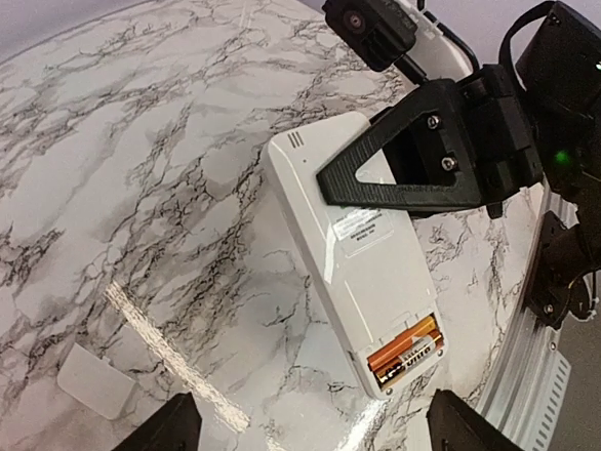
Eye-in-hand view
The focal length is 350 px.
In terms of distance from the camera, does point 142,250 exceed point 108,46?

No

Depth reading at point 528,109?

Looks like 7.2 in.

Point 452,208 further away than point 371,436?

No

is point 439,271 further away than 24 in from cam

No

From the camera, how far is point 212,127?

13.9 in from the camera.

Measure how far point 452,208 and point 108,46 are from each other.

Roughly 18.7 in.

